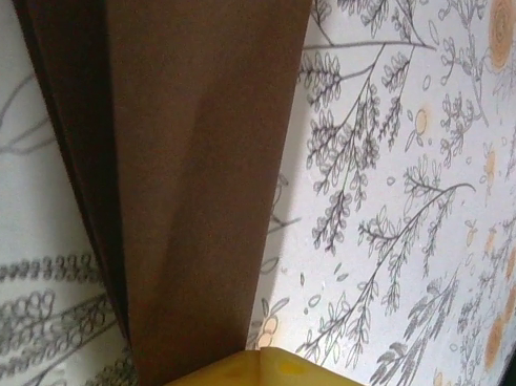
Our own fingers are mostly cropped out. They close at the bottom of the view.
Which way and how far, on each of its three axes, should the hand travel to reach the sheet located at column 198, row 178?
The sheet located at column 198, row 178 is 1cm left, 5cm up and 0cm forward.

